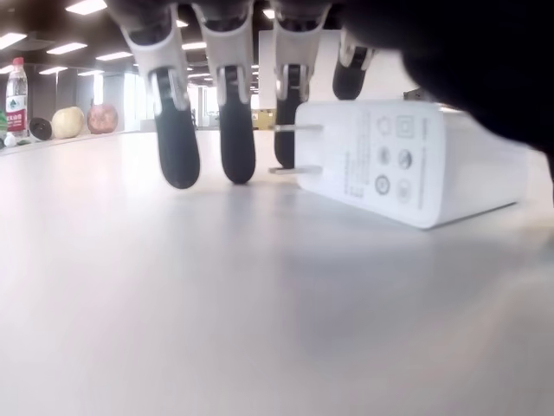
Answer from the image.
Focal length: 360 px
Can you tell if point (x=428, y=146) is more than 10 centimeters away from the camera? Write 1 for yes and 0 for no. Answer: 0
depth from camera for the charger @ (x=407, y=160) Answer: about 7.8 centimeters
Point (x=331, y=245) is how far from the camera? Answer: about 7.1 centimeters
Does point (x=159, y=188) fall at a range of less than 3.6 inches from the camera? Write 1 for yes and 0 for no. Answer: 0
